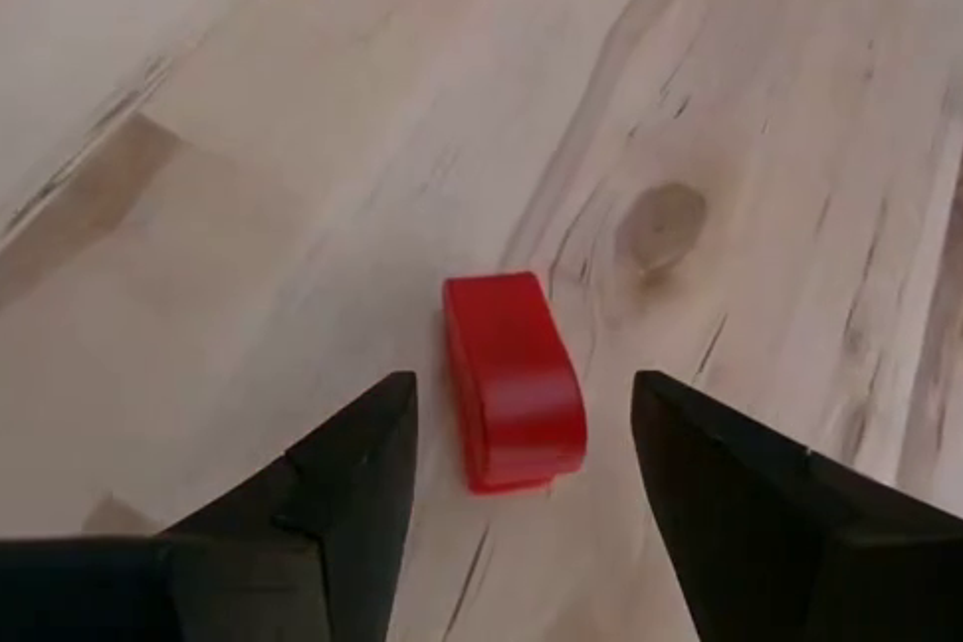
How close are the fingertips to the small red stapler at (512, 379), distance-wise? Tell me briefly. approx 0.8 centimetres
